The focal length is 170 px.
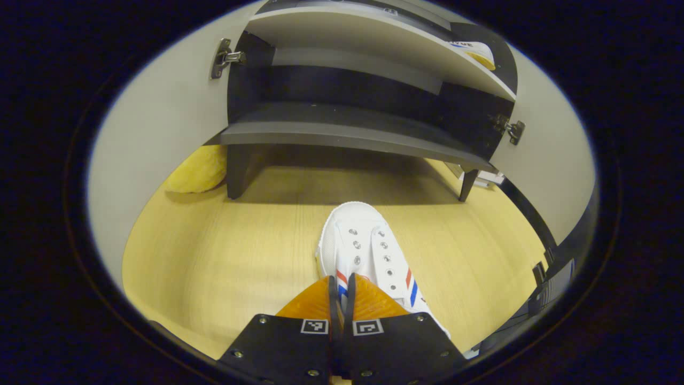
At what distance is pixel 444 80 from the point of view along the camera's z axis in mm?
182

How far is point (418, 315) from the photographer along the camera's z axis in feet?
0.168

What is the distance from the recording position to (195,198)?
164mm

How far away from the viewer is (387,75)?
0.596ft

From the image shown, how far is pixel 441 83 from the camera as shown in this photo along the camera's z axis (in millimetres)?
190
